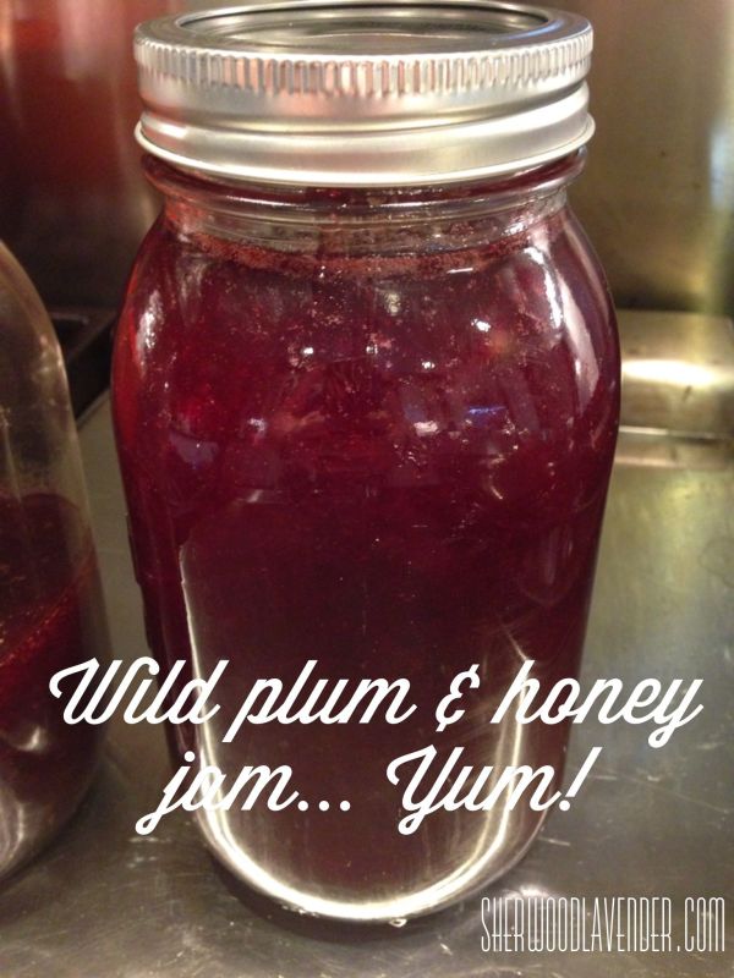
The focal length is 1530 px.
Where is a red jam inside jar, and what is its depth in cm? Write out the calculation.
Position in the image: (365, 496)
Edges: (365, 191), (371, 918)
Span in the image = √((371 − 365)² + (918 − 191)²) = 727 px
True span ≈ 14.3 cm
Distance from the camera = focal length × true span / span in the image = 1530 × 14.3 / 727 = 30.1 cm
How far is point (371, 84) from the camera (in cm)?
26.5
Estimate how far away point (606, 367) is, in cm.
31.4
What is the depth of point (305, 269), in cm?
28.8
